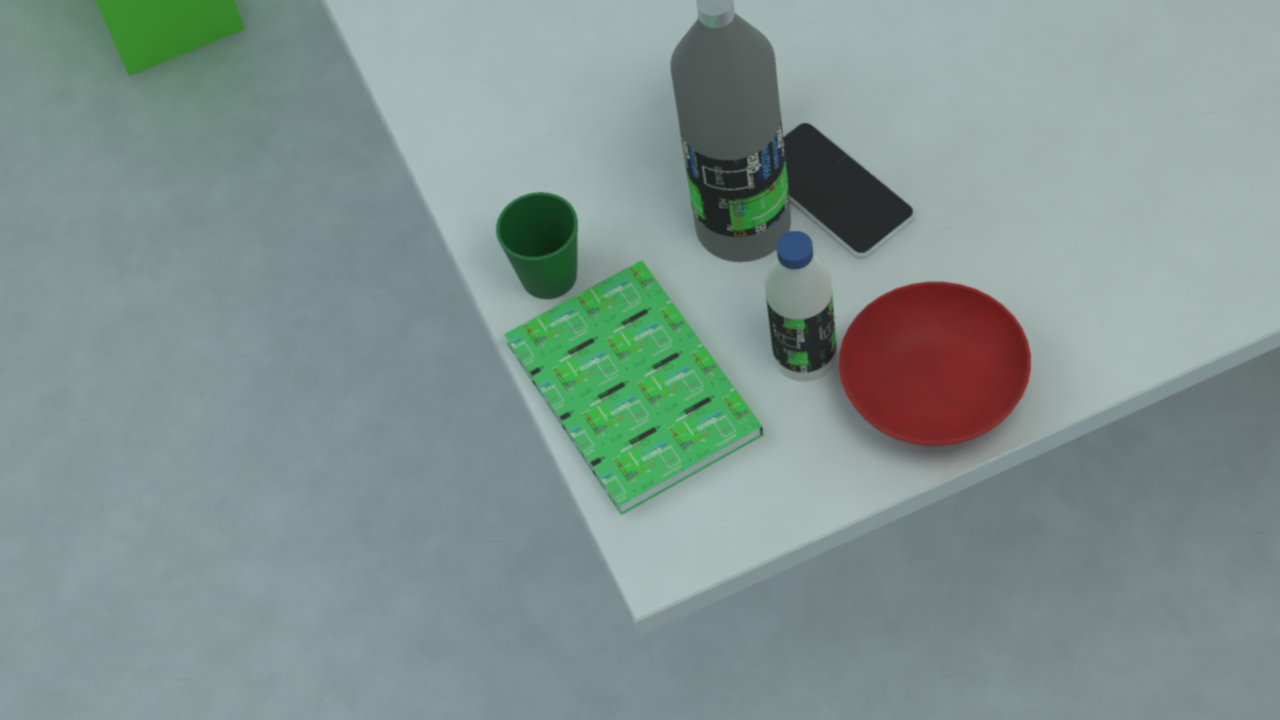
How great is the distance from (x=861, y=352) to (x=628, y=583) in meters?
0.29

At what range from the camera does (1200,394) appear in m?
2.83

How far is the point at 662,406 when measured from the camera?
216.1 centimetres

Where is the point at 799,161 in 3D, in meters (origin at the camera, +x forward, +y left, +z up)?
(2.295, -0.147, 0.183)

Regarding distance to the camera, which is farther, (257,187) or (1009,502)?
(257,187)

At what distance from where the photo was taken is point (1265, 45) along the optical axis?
231.8cm

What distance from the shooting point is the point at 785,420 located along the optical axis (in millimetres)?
2159

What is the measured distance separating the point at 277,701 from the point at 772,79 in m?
1.05

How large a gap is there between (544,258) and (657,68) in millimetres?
294

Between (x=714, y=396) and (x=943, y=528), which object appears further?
(x=943, y=528)

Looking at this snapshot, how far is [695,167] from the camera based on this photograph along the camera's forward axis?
215.5 centimetres

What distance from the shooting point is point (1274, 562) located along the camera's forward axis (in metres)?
2.71

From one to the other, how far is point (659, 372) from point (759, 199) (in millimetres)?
175

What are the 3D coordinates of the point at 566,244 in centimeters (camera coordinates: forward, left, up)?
(218.6, 6.5, 10.1)

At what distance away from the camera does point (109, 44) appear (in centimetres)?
329.1

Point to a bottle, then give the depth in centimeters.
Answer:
(800,310), 208.2 centimeters

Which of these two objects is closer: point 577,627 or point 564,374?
point 564,374

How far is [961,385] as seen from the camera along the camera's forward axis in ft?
7.07

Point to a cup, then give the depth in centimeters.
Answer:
(541,243), 226.6 centimeters
